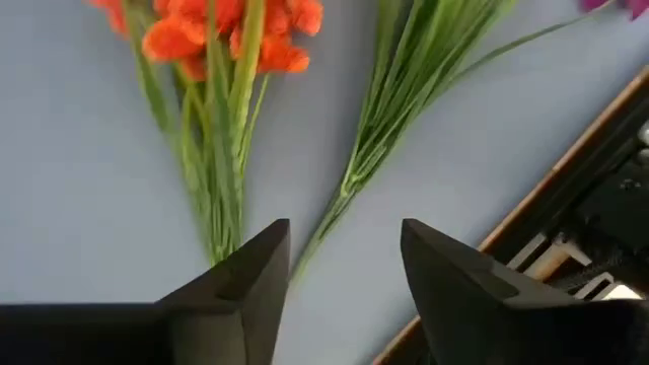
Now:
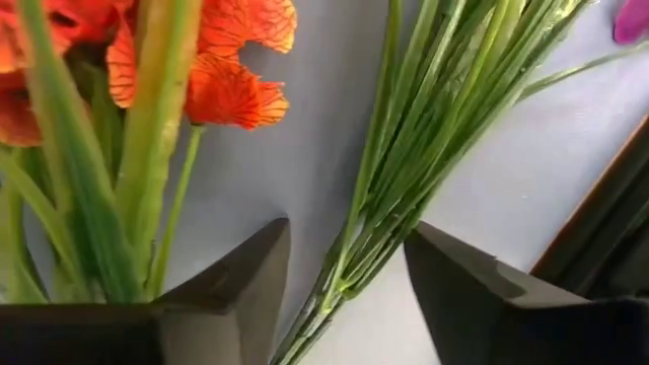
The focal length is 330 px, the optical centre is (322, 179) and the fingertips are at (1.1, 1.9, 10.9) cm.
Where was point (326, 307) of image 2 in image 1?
[346, 191]
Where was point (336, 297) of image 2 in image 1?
[353, 186]
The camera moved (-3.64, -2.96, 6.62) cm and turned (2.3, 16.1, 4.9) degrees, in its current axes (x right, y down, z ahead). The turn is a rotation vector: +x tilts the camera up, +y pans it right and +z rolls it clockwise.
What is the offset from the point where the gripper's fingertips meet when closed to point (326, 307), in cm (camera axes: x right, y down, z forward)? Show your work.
Match in image 1: (346, 191)
Lens distortion: small
Without the rotation = (346, 191) rotated by (-2.3, -16.1, -4.9) degrees = (254, 207)
Disparity in y = 207 - 307 = -100 px
Pixels from centre = 207 - 179 = 28 px
Depth = (focal length * move down - pixels from centre * move ahead) / disparity = (330 * (-2.96) - 28 * 6.62) / (-100) = (-976.8 - 185.36) / (-100) = -1162.16 / (-100) = 11.6 cm
Right of the camera = (x - centre x) * depth / focal length = (326 - 322) * 11.6 / 330 = 0.1 cm
Down from the camera = (y - centre y) * depth / focal length = (307 - 179) * 11.6 / 330 = 4.5 cm
Offset = (right, down, depth) - fingertips = (0.1, 4.5, 11.6) - (1.1, 1.9, 10.9) = (-1.0, 2.6, 0.7) cm
Between the fingers? no
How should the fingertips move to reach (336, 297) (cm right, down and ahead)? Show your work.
Match in image 1: (353, 186)
Lens distortion: small
Without the rotation = (353, 186) rotated by (-2.3, -16.1, -4.9) degrees = (261, 201)
Disparity in y = 201 - 297 = -96 px
Pixels from centre = 201 - 179 = 22 px
Depth = (focal length * move down - pixels from centre * move ahead) / disparity = (330 * (-2.96) - 22 * 6.62) / (-96) = (-976.8 - 145.64) / (-96) = -1122.44 / (-96) = 11.7 cm
Right of the camera = (x - centre x) * depth / focal length = (336 - 322) * 11.7 / 330 = 0.5 cm
Down from the camera = (y - centre y) * depth / focal length = (297 - 179) * 11.7 / 330 = 4.2 cm
Offset = (right, down, depth) - fingertips = (0.5, 4.2, 11.7) - (1.1, 1.9, 10.9) = (-0.6, 2.3, 0.8) cm
Between the fingers? no
